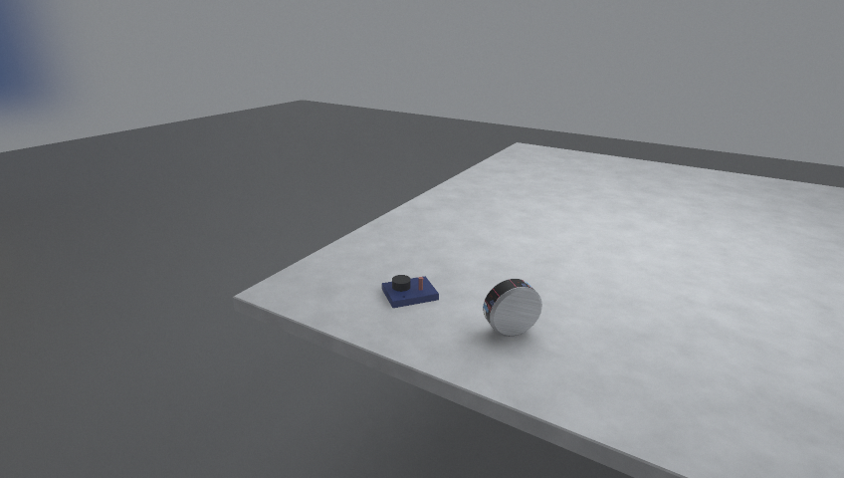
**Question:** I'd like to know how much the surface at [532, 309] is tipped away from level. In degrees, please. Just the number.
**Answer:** 90

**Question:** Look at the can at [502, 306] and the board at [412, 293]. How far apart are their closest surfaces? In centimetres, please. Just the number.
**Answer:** 11

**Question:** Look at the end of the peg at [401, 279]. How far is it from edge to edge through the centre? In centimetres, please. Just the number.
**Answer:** 3

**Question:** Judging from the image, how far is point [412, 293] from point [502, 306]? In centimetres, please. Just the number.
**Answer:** 18

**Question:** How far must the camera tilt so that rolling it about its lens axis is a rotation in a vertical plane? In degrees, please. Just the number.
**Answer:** 24

